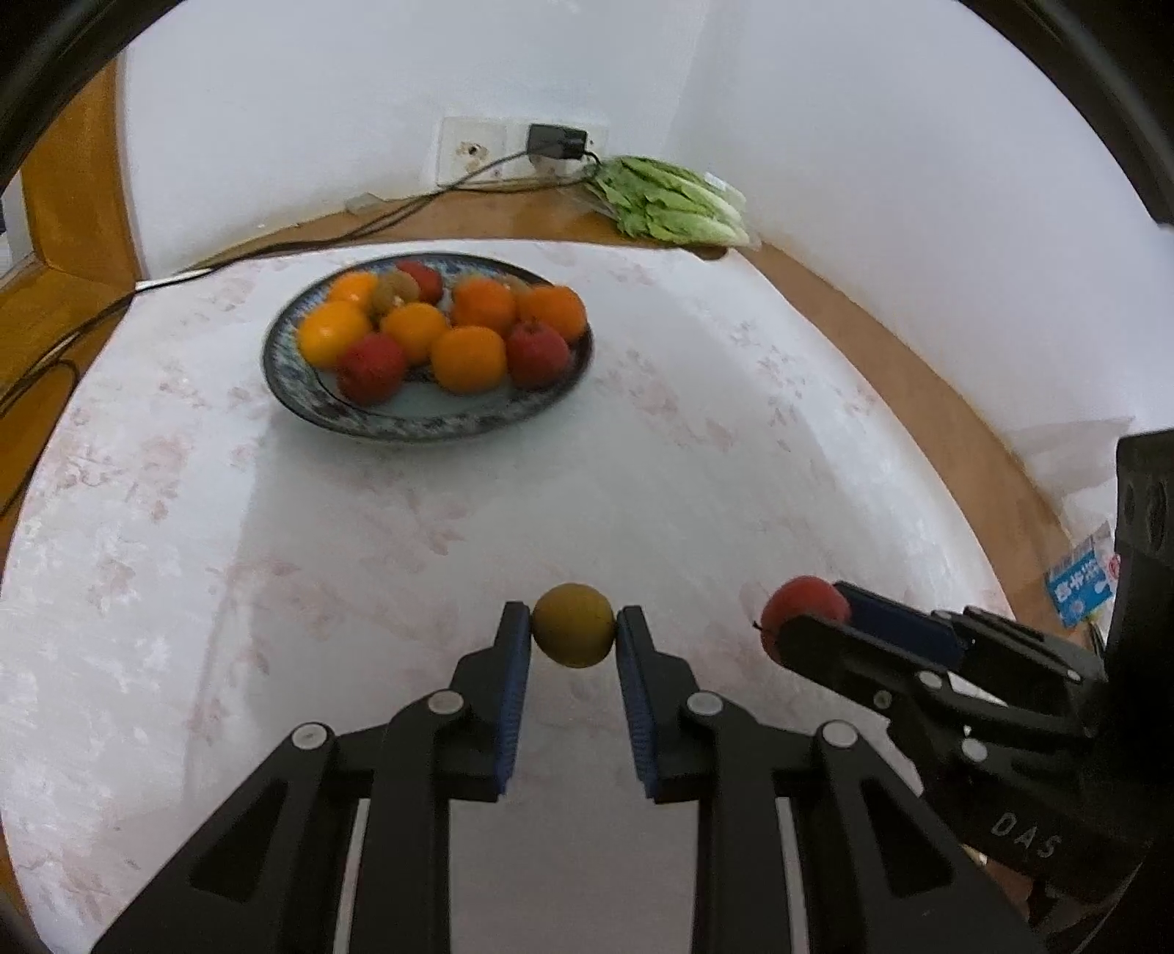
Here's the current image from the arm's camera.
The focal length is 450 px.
Input: In comparison to the small yellow-green fruit at [572, 621], how is the blue-patterned plate at [422, 415] placed relative to the camera: closer or farther?
(A) farther
(B) closer
Output: A
Input: Direction in the image for moving the blue-patterned plate at [422, 415] to the small yellow-green fruit at [572, 621]? Choose up or down.
(A) down
(B) up
Output: A
Input: Is the apple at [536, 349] wider than 0.5 inches in width?
(A) Yes
(B) No
Output: A
